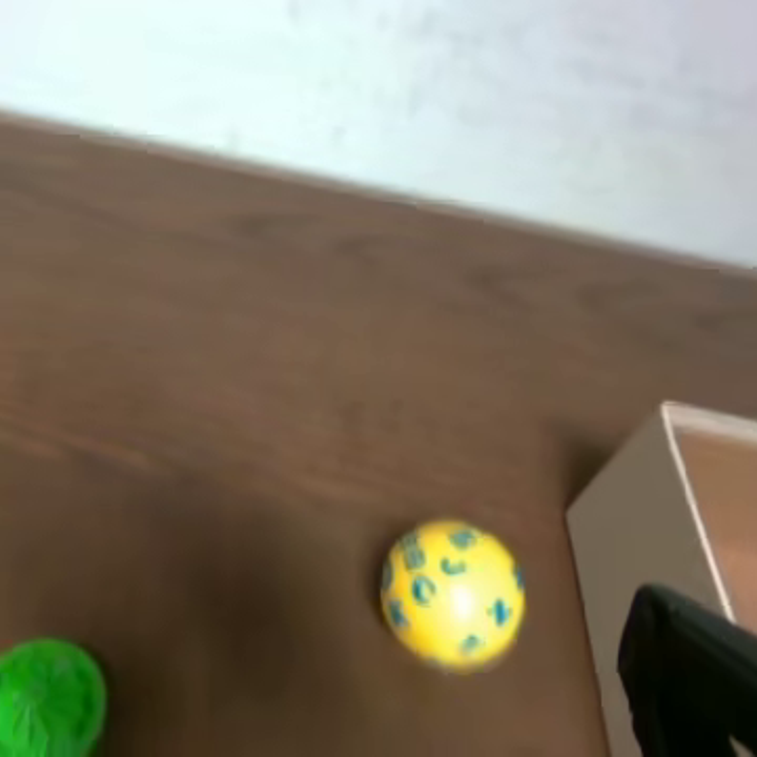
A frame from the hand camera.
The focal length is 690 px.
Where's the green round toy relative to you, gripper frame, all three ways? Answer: left 3.8 in, down 6.2 in, forward 4.4 in
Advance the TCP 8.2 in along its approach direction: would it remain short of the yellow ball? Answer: no
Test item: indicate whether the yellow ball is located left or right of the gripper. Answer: right
